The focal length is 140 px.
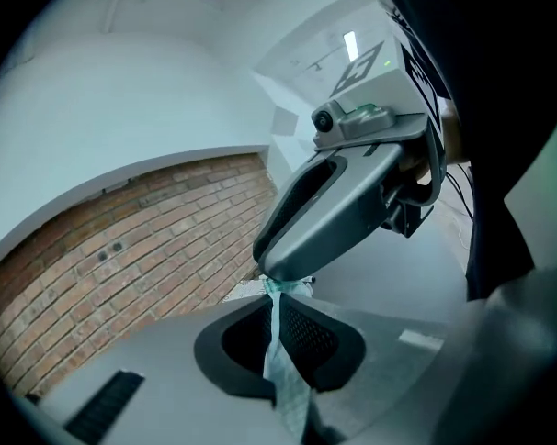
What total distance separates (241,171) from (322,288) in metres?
0.854

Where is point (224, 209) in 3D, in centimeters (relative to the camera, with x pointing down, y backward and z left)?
(-7.2, -74.2, 29.8)

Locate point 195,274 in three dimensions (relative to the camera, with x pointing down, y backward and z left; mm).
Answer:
(231, -537, 365)

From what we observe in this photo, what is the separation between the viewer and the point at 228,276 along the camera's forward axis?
0.645 metres

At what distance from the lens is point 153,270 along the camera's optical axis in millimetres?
419

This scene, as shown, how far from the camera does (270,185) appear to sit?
1.088 meters

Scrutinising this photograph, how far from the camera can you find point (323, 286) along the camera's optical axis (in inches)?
14.85

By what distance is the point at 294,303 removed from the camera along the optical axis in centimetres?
6.8

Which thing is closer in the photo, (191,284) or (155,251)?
(155,251)

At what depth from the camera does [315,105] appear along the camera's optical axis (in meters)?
3.205

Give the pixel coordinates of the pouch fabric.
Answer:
(281, 355)

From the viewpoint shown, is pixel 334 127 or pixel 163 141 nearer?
pixel 334 127

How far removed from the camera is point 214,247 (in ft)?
2.104

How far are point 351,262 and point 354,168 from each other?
0.408 meters

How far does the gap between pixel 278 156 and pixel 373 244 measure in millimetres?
891

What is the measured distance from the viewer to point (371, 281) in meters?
0.301

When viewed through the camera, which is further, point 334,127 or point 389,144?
point 334,127

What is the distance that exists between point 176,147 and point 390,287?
0.874 meters
